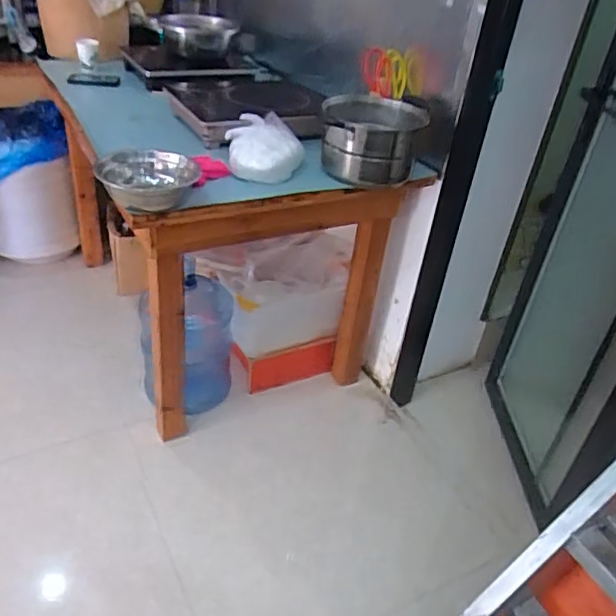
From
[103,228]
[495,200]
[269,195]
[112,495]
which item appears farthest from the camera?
[103,228]

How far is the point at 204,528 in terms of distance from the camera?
4.934 feet

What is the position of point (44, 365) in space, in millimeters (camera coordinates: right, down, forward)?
(-918, 200, 2018)

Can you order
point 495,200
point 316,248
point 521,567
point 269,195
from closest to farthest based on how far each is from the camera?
point 521,567, point 269,195, point 495,200, point 316,248

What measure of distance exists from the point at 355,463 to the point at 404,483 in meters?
0.156

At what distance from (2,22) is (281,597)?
7.296 feet

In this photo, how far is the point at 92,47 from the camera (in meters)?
1.985

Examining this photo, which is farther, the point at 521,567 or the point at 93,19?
the point at 93,19

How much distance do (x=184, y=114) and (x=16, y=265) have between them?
4.118 ft

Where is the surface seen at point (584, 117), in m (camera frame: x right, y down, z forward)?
(0.727, -0.501, 1.524)

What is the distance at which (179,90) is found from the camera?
1890 mm

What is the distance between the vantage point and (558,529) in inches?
42.65

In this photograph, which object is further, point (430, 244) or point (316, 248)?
point (316, 248)

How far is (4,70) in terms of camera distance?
2.035 meters

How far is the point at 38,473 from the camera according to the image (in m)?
1.561

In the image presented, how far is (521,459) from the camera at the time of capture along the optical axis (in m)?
1.915

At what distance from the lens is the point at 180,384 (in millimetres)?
1596

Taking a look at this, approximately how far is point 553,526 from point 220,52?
183.8 centimetres

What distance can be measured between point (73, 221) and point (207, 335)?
96.7 cm

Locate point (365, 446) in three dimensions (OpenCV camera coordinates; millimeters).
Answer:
(181, 436, 1824)

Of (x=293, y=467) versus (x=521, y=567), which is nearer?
(x=521, y=567)

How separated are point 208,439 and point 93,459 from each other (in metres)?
0.326

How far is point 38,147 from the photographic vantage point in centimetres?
214.1
